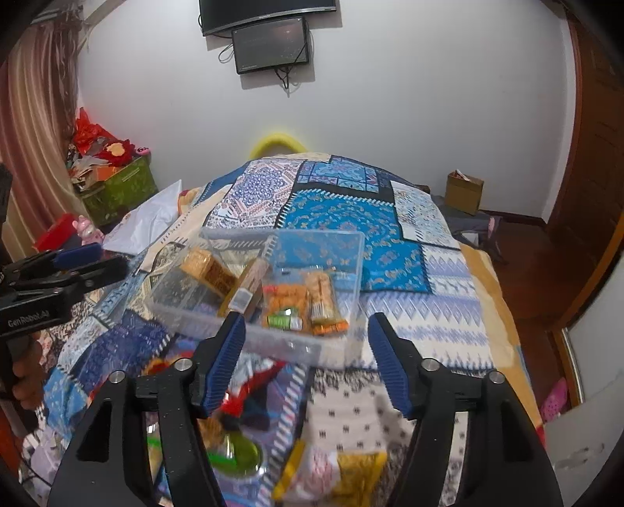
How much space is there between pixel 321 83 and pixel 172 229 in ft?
3.566

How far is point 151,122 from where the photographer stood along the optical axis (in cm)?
122.2

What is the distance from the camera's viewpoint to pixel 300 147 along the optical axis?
1296 mm

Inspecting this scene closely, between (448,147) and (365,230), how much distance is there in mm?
1228

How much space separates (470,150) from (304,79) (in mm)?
1070

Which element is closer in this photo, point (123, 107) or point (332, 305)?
point (332, 305)

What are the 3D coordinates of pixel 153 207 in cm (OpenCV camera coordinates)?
(-64.3, -22.0, 86.5)

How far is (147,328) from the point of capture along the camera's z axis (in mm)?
314

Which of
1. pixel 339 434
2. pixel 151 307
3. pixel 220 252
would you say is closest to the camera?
pixel 339 434

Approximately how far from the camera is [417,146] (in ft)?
3.893

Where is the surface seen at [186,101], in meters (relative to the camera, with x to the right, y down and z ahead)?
(-0.739, -0.985, 1.136)

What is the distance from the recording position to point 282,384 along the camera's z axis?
0.229 meters

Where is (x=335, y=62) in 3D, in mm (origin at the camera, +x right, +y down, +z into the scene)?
(160, -1024, 943)

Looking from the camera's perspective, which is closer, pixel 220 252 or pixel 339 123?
pixel 220 252

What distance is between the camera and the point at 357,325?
0.930 feet

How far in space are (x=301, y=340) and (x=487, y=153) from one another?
1637 millimetres

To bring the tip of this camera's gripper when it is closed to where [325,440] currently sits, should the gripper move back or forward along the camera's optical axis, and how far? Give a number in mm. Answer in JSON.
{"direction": "forward", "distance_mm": 47}

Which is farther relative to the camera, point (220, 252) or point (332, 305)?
point (220, 252)

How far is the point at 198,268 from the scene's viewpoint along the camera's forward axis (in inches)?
11.27

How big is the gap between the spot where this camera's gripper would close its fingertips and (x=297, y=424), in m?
0.138

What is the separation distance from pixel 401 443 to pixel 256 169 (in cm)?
62.6

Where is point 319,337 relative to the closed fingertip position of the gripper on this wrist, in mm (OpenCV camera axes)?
(16, 54, 142)

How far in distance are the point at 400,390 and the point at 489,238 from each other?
1.340 meters

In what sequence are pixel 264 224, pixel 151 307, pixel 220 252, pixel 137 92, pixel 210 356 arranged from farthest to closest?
pixel 137 92
pixel 264 224
pixel 220 252
pixel 151 307
pixel 210 356

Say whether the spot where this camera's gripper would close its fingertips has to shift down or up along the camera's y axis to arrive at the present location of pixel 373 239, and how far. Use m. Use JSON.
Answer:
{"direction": "up", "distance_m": 0.068}

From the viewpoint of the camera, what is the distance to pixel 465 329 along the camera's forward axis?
249 mm

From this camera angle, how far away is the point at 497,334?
0.791 feet
